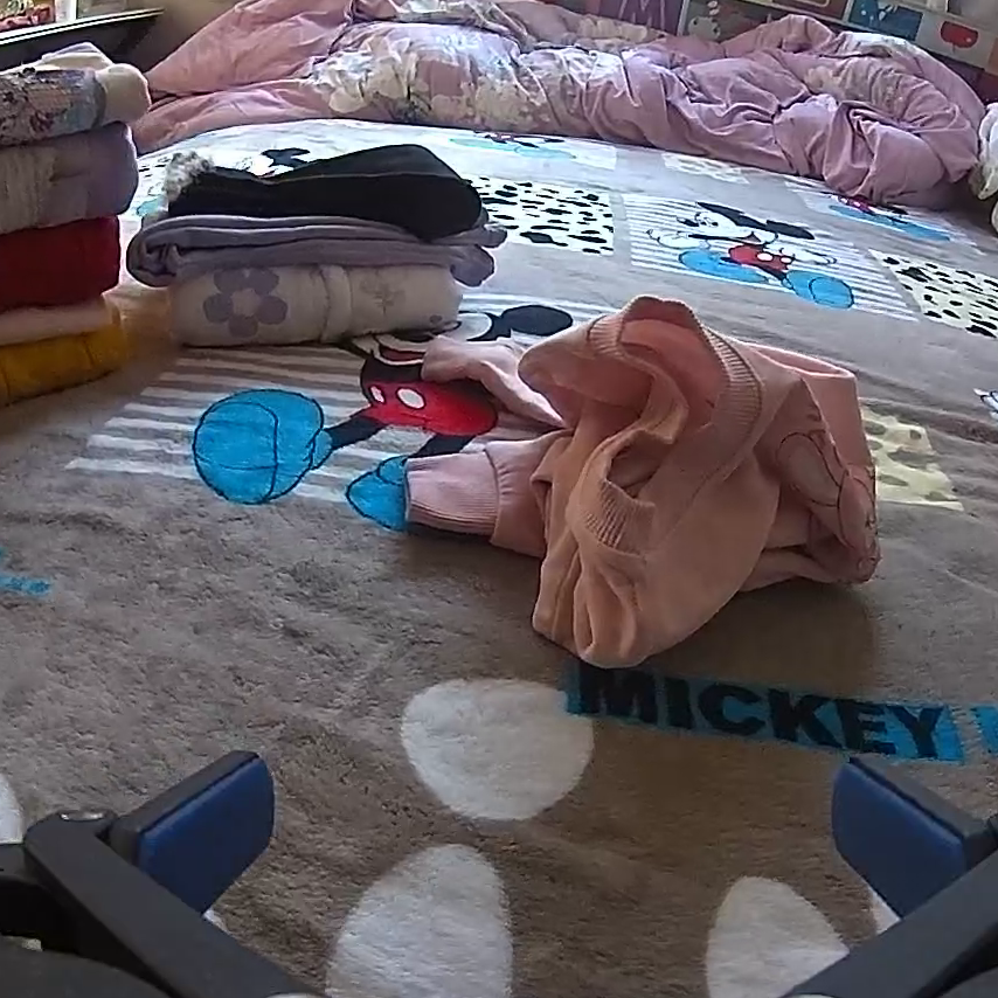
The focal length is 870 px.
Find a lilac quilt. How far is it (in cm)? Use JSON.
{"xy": [872, 117], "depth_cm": 139.6}
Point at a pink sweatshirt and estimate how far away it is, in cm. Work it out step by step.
Pixel: (702, 470)
Edges: (587, 325), (696, 628)
Span in pixels = sqrt((696 - 587)^2 + (628 - 325)^2) = 322 px
Physical span ≈ 13.2 cm
Depth = focal length * physical span / span in pixels = 870 * 13.2 / 322 = 35.7 cm
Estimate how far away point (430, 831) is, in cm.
28.8
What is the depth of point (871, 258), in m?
1.014
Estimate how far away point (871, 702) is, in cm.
36.8
